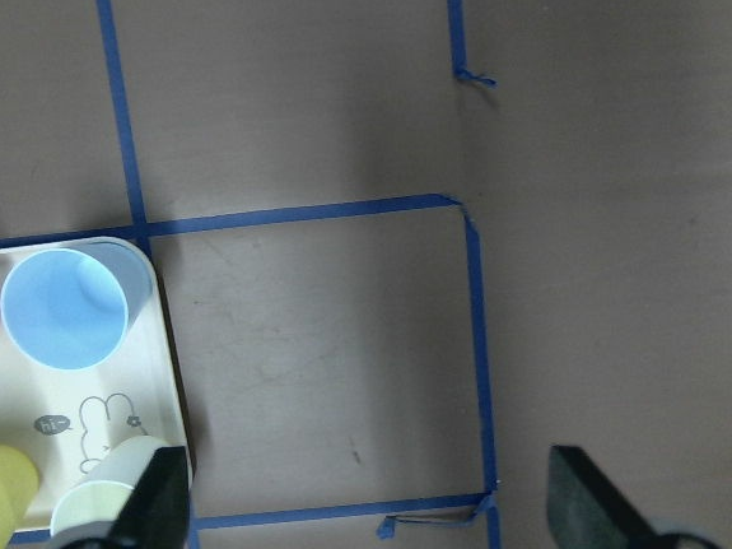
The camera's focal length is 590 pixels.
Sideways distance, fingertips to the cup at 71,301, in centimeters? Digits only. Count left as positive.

+19.7

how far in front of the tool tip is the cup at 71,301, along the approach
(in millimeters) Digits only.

261

